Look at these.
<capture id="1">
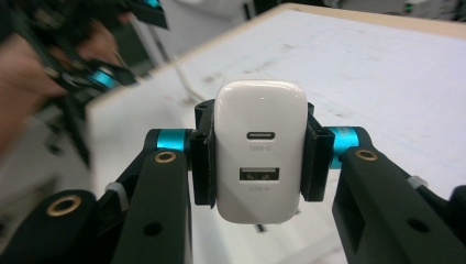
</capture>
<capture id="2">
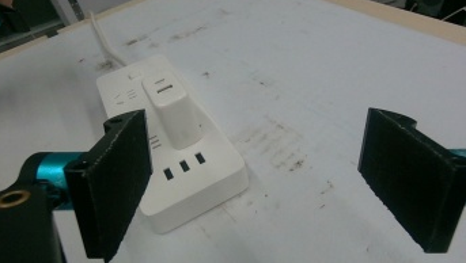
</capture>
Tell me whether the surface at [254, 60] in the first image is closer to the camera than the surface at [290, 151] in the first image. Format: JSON {"value": false}
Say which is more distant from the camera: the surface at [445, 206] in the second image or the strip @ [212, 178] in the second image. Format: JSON {"value": "strip @ [212, 178] in the second image"}
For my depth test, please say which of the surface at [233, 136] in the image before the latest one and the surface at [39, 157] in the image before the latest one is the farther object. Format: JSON {"value": "surface at [39, 157] in the image before the latest one"}
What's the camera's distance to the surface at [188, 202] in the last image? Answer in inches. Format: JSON {"value_in": 8.5}
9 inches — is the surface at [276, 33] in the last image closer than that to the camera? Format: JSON {"value": false}
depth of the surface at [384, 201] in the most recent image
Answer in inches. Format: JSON {"value_in": 3.9}
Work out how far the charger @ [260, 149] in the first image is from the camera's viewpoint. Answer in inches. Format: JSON {"value_in": 3.6}
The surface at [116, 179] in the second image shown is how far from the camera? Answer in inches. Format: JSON {"value_in": 3.3}
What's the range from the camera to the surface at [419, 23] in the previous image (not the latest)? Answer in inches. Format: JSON {"value_in": 14.5}
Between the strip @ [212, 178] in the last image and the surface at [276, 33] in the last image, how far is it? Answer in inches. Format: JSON {"value_in": 10.9}
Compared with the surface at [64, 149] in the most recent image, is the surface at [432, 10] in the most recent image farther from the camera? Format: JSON {"value": true}
